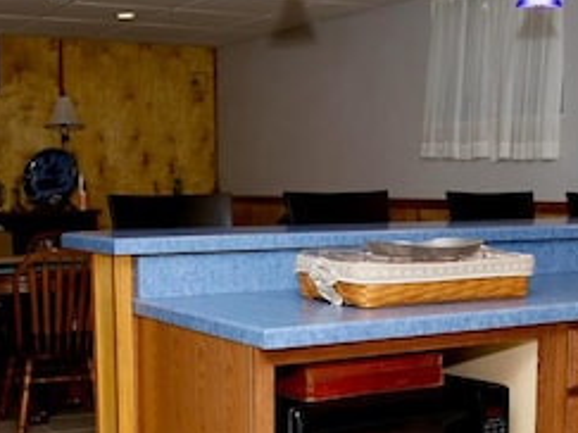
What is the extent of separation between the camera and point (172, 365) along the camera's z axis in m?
2.40

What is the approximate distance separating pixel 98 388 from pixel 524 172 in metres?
3.78

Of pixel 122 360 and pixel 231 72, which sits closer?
pixel 122 360

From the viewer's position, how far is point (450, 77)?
626cm

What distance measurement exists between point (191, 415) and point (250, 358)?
1.07ft

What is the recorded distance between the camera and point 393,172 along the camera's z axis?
6.81 metres

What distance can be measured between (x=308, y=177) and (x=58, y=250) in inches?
121

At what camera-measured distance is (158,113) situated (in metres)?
8.62

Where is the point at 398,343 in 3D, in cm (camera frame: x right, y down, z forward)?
(24, 28, 226)

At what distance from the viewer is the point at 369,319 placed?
220cm

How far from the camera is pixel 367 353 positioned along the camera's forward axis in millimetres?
2231

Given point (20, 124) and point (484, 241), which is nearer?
point (484, 241)

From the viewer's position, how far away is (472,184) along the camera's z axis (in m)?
6.19

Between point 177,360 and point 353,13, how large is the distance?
505cm

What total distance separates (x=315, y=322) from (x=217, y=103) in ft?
22.4

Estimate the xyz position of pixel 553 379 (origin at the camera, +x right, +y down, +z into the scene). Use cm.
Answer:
(63, 39, 248)

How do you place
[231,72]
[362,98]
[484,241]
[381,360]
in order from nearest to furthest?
[381,360]
[484,241]
[362,98]
[231,72]

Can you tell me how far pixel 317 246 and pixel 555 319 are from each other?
25.6 inches

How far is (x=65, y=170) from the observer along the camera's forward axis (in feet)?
26.5

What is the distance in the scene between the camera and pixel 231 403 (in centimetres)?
215

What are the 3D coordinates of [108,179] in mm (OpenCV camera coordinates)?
(-1459, -292, 8399)

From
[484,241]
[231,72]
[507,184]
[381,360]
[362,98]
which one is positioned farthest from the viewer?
[231,72]

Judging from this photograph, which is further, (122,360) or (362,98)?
(362,98)
